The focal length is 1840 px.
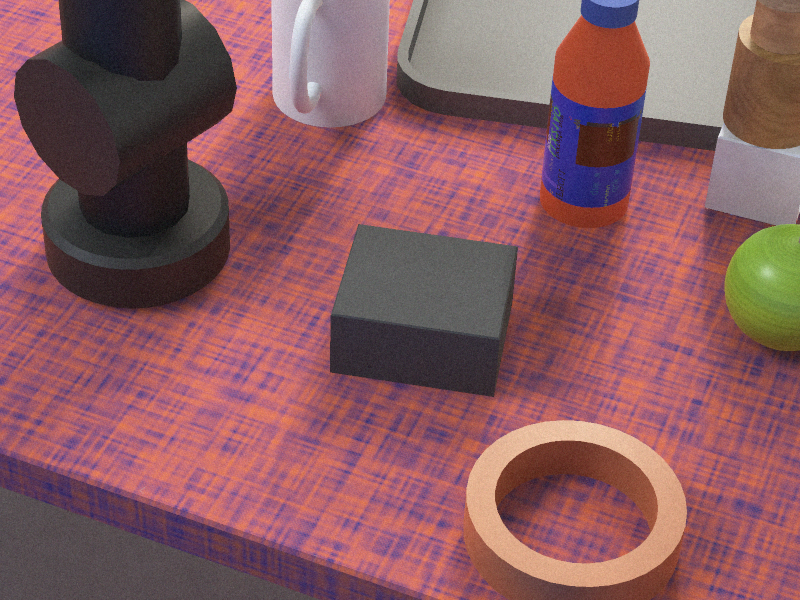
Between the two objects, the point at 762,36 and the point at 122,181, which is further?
the point at 762,36

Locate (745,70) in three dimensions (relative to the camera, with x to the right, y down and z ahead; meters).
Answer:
(0.187, -0.124, 0.994)

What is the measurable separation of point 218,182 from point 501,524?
0.904 feet

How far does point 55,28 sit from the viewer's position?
1.17 meters

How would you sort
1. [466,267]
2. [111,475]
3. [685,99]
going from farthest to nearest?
[685,99] > [466,267] > [111,475]

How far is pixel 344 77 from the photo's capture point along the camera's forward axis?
42.41 inches

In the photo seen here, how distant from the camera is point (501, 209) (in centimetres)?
104.9

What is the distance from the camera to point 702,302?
99.6 cm

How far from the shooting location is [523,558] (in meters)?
0.83

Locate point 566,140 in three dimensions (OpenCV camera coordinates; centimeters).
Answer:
(9.1, -8.7, 100.5)

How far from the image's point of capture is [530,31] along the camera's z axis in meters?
1.18

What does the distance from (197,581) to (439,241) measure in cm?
81.8

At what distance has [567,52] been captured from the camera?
3.217ft

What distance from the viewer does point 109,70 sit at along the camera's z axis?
0.89m

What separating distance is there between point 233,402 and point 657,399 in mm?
216

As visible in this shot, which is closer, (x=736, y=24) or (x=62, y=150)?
(x=62, y=150)

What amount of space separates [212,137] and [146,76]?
18.9 cm
